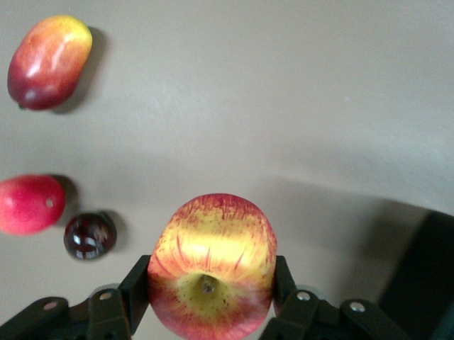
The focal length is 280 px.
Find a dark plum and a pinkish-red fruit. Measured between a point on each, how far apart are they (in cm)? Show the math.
Dark plum: at (89, 236), depth ≈ 32.2 cm
Pinkish-red fruit: at (28, 204), depth ≈ 31.2 cm
Gap across the image ≈ 7.6 cm
Depth gap = 32.2 - 31.2 = 1.0 cm
Total distance = sqrt(gap across the image^2 + depth gap^2) = sqrt(7.6^2 + 1.0^2) = 7.7 cm
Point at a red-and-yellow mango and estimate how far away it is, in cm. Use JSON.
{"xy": [49, 63], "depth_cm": 29.7}
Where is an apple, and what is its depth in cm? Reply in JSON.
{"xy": [213, 241], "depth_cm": 12.1}
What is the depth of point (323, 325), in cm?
10.3
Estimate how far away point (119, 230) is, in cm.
36.9
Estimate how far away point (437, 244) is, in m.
0.31
